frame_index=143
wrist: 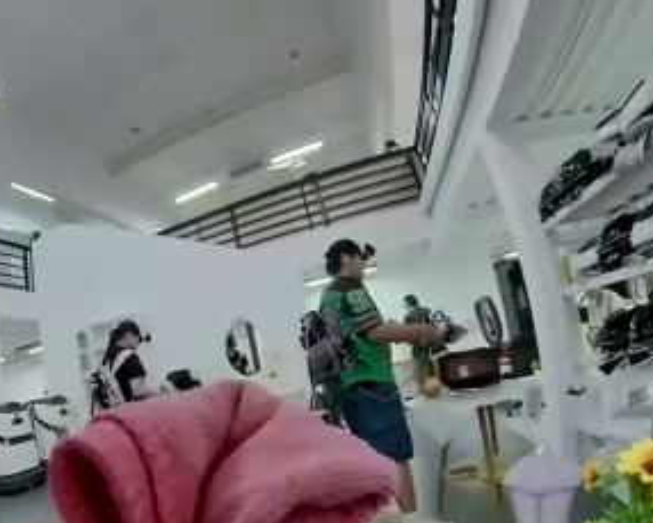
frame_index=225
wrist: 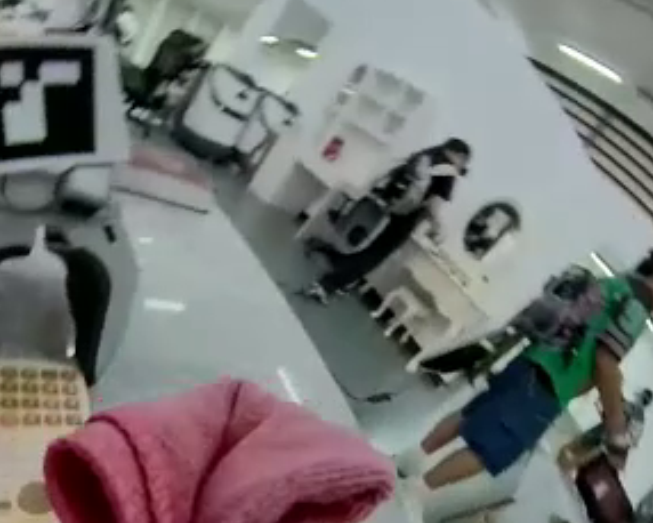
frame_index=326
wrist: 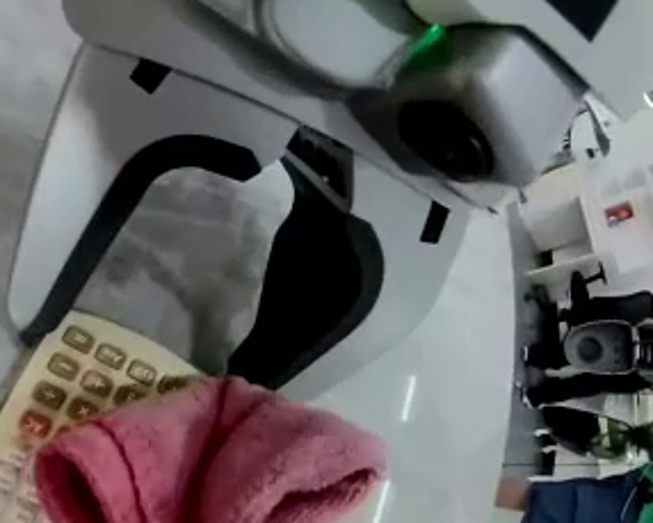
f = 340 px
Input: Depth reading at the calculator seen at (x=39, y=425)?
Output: 0.07 metres
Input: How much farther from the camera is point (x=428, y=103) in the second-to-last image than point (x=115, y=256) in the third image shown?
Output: 3.23 metres
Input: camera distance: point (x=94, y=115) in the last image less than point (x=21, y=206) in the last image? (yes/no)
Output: yes
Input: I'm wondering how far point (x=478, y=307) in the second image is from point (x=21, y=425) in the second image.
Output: 3.01 metres
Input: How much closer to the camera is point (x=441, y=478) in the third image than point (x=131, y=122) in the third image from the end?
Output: 4.61 metres
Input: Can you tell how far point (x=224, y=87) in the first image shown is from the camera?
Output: 5.07 metres
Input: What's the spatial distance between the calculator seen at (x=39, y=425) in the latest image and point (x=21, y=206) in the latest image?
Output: 0.09 metres
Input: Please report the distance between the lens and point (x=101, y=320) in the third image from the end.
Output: 3.27 metres
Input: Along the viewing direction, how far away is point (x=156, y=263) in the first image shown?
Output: 3.49 metres
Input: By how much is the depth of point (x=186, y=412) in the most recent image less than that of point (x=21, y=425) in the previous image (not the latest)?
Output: 0.03 metres
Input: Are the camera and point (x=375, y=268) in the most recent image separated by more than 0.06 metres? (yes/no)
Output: yes
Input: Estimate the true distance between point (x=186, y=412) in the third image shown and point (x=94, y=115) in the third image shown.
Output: 0.08 metres
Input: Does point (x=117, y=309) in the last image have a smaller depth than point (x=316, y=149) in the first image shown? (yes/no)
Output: yes
